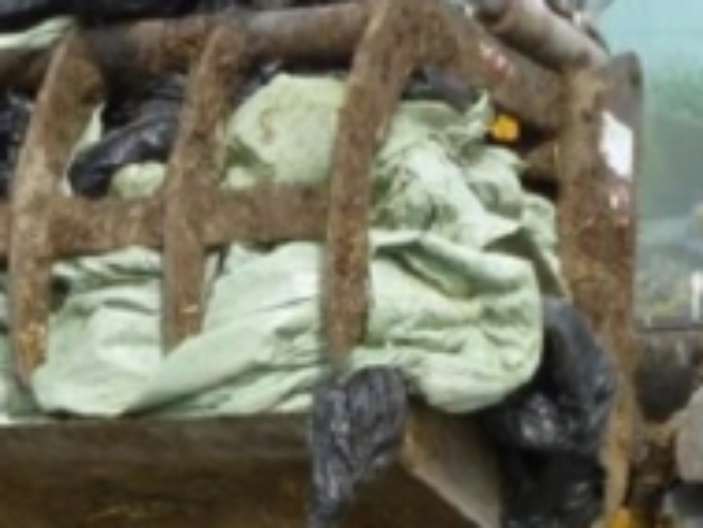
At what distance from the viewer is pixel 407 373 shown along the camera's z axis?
614 centimetres

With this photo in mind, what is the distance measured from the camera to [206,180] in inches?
248

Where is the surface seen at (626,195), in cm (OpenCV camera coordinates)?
(42, -11, 661)

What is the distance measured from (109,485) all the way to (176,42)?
692 millimetres

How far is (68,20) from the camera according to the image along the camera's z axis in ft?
21.7

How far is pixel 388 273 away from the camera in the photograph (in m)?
6.24

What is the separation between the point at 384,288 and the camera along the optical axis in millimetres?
6225

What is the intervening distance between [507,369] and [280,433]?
37 cm

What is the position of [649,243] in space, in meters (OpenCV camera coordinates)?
(0.59, -0.04, 8.58)

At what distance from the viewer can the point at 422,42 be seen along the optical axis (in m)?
6.40

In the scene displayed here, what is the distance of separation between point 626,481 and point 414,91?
109 cm

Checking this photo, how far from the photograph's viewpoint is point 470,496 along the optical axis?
6.35m

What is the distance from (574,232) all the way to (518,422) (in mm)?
335

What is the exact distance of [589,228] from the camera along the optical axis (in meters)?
6.55

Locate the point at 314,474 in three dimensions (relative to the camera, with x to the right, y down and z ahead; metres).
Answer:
(-0.05, 0.30, 6.06)

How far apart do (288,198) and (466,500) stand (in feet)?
1.70

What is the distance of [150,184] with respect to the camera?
21.1ft

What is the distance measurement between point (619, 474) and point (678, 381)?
143 centimetres
